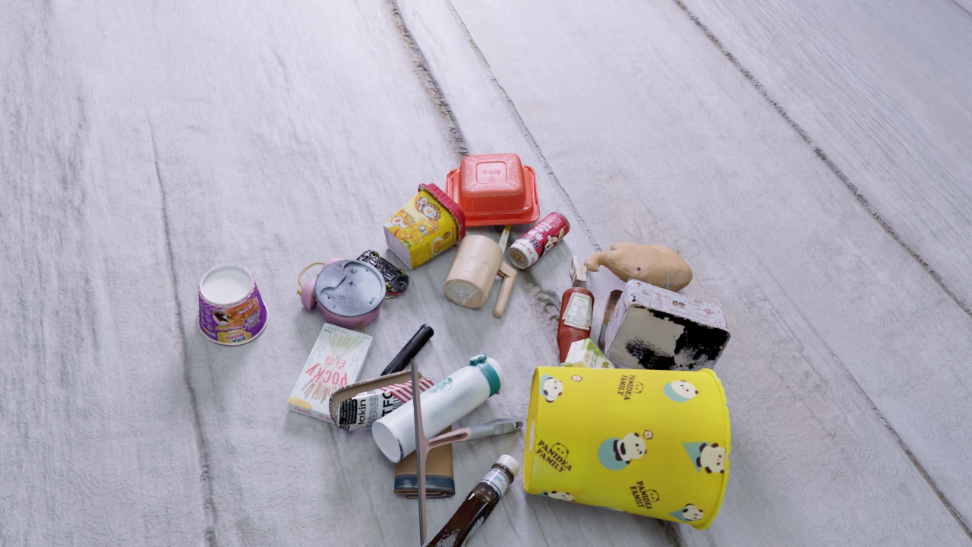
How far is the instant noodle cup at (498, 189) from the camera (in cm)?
136.6
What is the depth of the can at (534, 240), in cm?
132.9
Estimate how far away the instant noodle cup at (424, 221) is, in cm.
126.9
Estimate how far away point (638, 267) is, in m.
1.226
